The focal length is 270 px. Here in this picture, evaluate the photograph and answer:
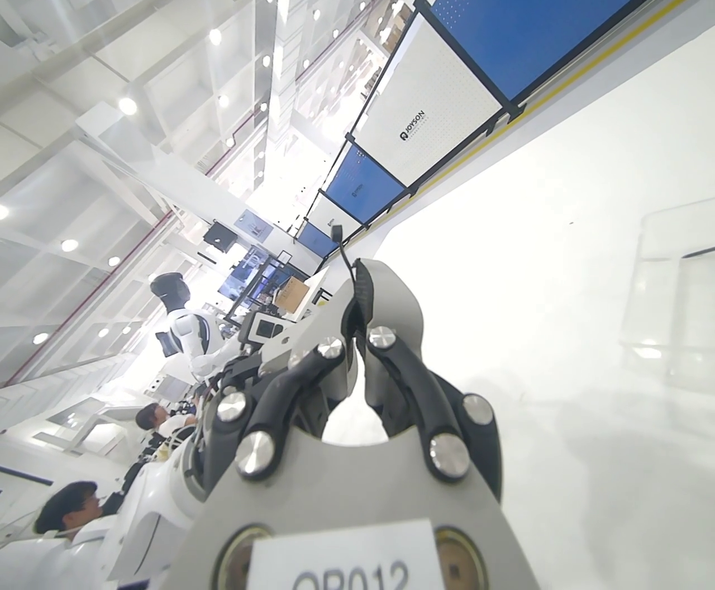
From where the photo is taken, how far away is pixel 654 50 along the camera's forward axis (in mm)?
1150

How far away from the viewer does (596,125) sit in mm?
298

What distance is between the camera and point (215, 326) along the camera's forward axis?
1647mm

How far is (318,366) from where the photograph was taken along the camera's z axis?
7.8cm

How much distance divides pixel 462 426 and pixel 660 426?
146 millimetres

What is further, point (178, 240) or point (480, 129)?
point (178, 240)

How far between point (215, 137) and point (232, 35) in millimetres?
1607

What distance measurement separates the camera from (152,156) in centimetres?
378.9

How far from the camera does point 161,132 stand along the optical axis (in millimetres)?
4089

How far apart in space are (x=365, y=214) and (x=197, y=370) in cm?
313.3

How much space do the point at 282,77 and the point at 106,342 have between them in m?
6.233

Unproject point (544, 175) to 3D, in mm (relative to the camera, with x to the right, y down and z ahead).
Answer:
(236, -140, 327)

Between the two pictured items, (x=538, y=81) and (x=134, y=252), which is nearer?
(x=538, y=81)

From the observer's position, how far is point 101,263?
4365mm

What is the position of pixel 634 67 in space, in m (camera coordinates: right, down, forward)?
(1.317, -1.046, 1.209)

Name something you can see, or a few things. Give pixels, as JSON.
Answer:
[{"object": "black zip tie", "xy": [346, 258]}]

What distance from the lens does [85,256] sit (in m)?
4.035

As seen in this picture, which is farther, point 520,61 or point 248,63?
point 248,63
